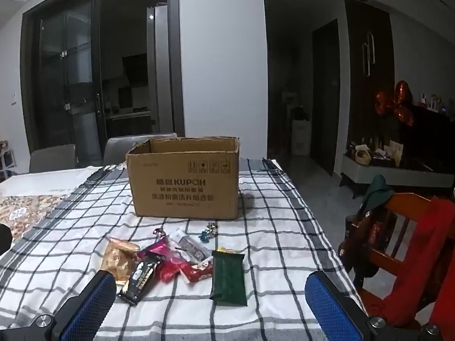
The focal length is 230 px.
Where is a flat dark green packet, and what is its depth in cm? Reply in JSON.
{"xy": [228, 277], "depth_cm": 31.8}
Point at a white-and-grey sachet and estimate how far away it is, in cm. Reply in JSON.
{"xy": [190, 243], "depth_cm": 40.0}
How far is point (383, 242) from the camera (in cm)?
50.7
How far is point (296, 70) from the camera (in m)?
3.231
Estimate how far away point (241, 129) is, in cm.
157.1
